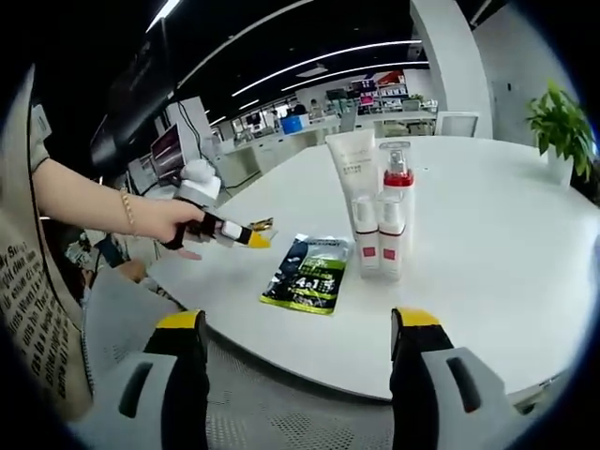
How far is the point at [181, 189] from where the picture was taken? Roughly 0.268 meters from the viewpoint.
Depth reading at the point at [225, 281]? The camera is 0.341 meters from the point at [225, 281].
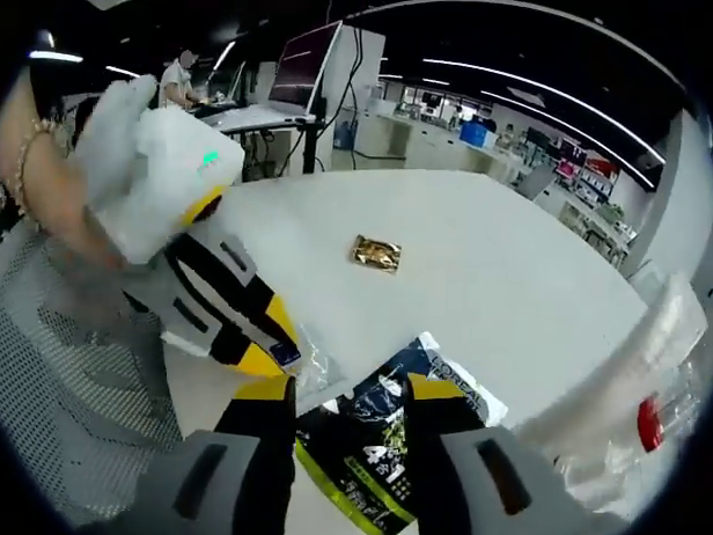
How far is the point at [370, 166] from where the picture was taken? Roughly 3.055 meters from the viewpoint.
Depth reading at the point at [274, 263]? The camera is 0.278 meters from the point at [274, 263].
